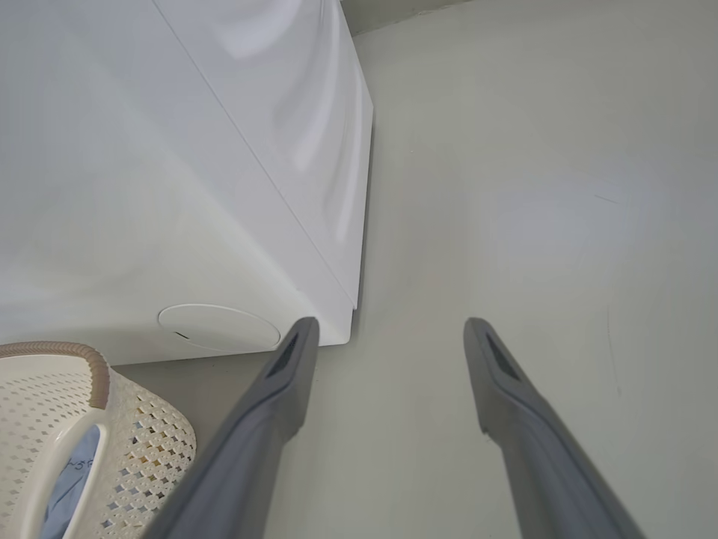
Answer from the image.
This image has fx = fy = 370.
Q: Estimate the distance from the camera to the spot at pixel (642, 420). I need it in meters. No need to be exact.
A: Approx. 0.26 m.
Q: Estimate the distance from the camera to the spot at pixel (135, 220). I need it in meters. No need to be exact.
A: Approx. 0.22 m.
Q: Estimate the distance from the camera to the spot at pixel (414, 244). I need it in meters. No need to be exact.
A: Approx. 0.43 m.
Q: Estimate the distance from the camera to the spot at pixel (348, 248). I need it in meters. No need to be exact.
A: Approx. 0.39 m.
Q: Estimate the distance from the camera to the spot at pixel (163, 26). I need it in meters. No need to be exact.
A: Approx. 0.17 m.
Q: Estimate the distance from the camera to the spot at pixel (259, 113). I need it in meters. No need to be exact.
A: Approx. 0.25 m.
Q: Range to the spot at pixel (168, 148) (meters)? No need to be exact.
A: Approx. 0.18 m.
